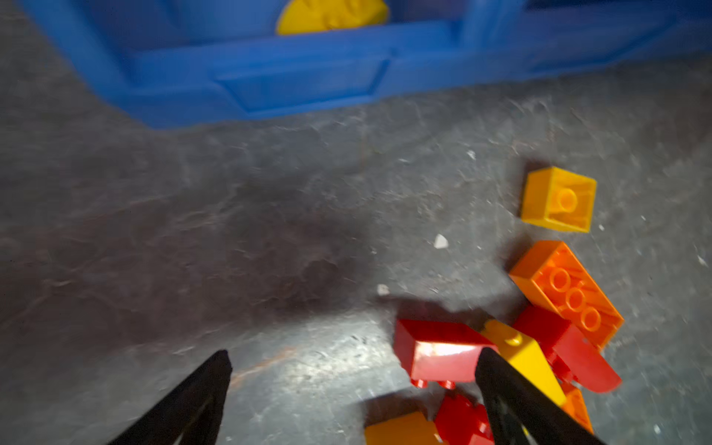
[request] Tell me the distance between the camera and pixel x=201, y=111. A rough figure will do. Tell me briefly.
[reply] Depth: 11 centimetres.
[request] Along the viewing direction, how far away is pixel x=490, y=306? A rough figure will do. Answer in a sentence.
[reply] The depth is 17 centimetres.
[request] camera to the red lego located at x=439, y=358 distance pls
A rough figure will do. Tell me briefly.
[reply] Maybe 13 centimetres.
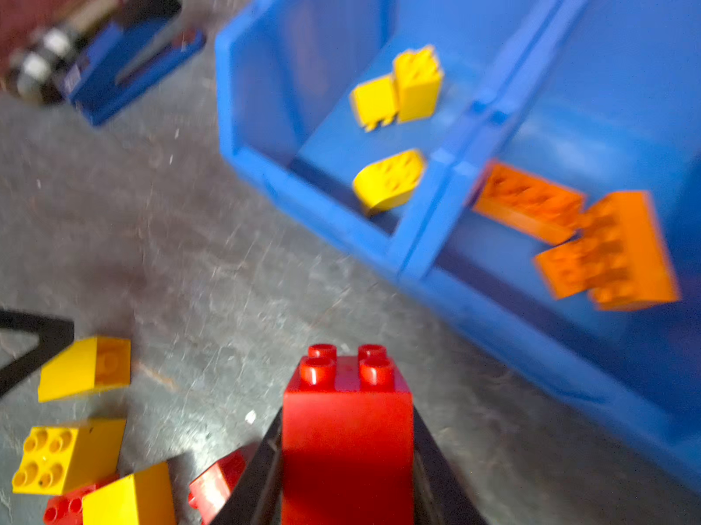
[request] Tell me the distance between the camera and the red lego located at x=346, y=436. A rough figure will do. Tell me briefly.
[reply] Depth: 8 centimetres.
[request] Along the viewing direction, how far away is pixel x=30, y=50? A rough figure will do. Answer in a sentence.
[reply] The depth is 29 centimetres.
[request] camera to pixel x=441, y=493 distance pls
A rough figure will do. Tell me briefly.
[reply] Maybe 6 centimetres.
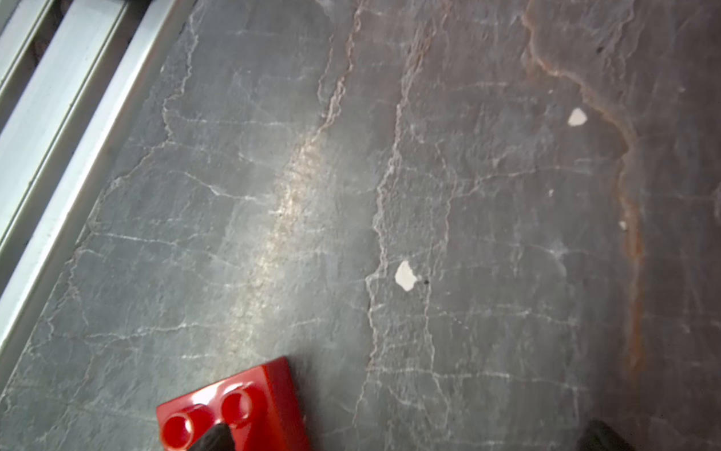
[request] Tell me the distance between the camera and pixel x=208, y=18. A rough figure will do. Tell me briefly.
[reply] Depth: 16 centimetres.
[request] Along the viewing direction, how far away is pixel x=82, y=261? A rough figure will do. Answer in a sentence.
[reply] The depth is 14 centimetres.
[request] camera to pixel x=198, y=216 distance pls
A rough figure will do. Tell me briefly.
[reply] Maybe 14 centimetres.
